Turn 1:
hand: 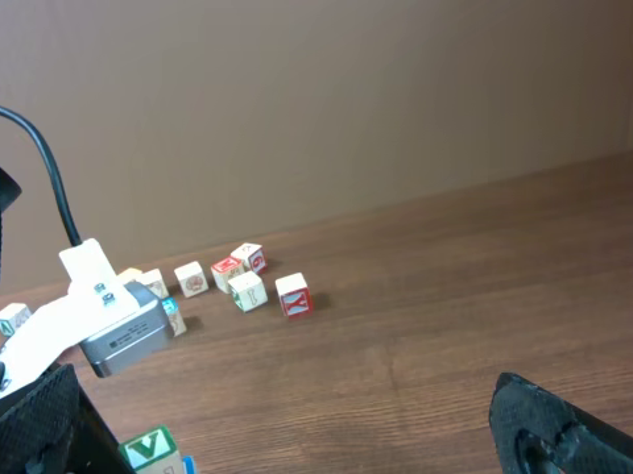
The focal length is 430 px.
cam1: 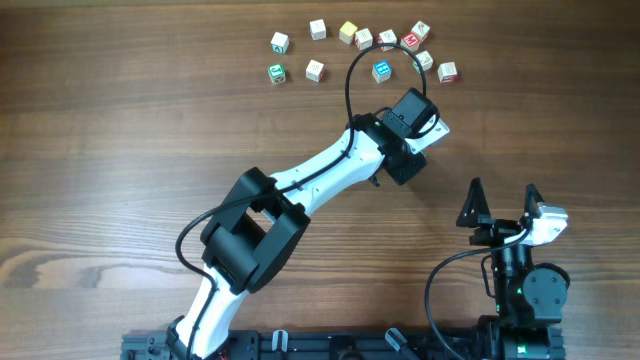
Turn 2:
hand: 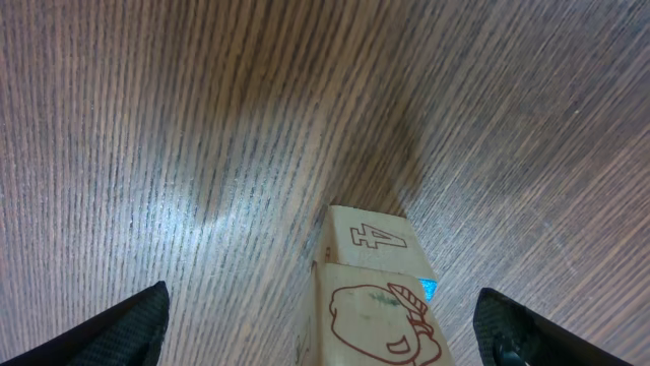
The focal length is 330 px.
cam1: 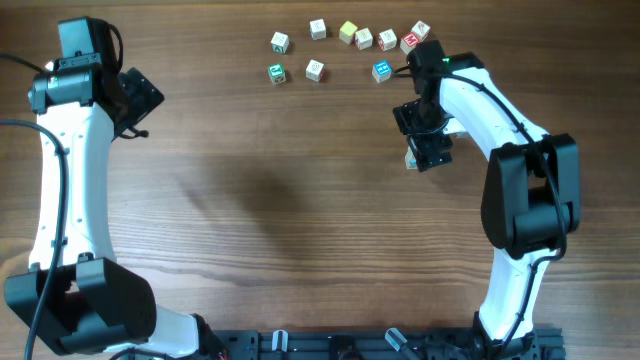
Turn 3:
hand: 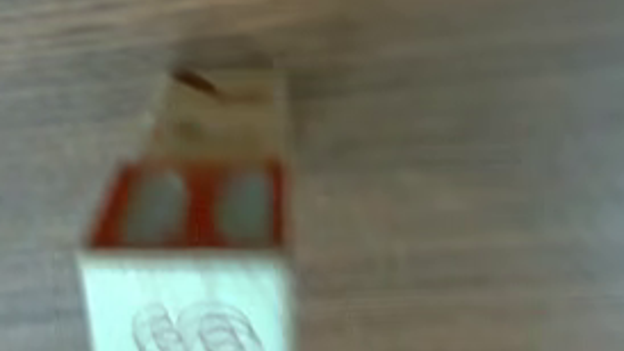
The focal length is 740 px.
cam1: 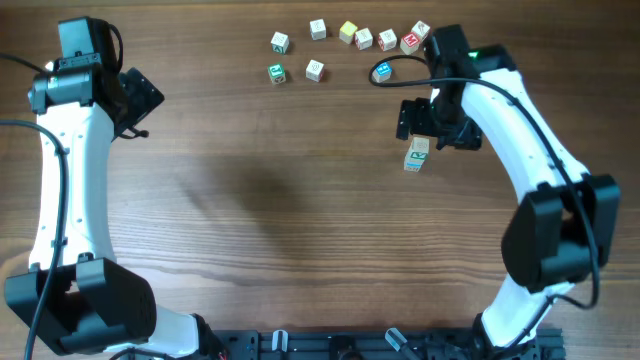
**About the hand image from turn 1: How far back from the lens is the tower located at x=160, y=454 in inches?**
It's about 9.3 inches away.

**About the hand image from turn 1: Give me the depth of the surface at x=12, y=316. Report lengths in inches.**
About 19.9 inches from the camera.

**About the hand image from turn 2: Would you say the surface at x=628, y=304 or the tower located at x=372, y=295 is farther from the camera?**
The more distant is the surface at x=628, y=304.

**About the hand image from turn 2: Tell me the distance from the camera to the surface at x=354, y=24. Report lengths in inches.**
Maybe 3.4 inches.

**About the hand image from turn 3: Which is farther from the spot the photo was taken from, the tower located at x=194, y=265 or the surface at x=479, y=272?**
That would be the surface at x=479, y=272.

